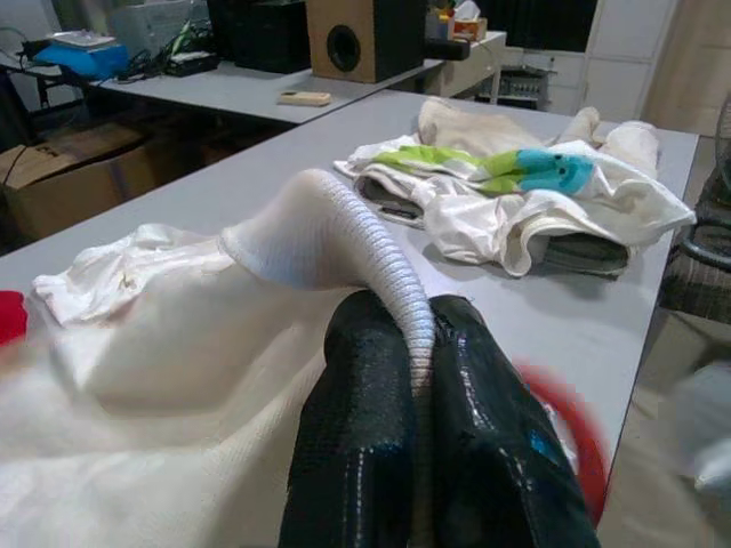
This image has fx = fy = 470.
<question>How far off is pixel (647,251) from whoever took this picture? Measure in m. No need to be exact. Leave out the unit.</question>
<answer>0.55</answer>
<question>Could you tell me how far apart pixel (647,251) and pixel (612,372) really are? Measure in m. No need to be exact. Leave out the unit.</question>
<answer>0.22</answer>
<question>which one closer to camera, pixel (458,327) or pixel (16,159)?</question>
<answer>pixel (458,327)</answer>
<question>Distance to pixel (185,329) exceeds distance to pixel (335,330) by how much? Measure in m. No need to be exact. Leave out the unit.</question>
<answer>0.05</answer>
<question>Please give distance of pixel (591,400) from pixel (335,330). Measure in m. No need to be exact. Leave out the unit.</question>
<answer>0.37</answer>
<question>What's the distance from my viewpoint to pixel (612,372)? Measure in m. No need to be exact. Leave out the unit.</question>
<answer>0.40</answer>
<question>Give the 3D distance separating pixel (458,327) and pixel (16,159). Measure in m. No need to be exact. Leave out the unit.</question>
<answer>1.37</answer>
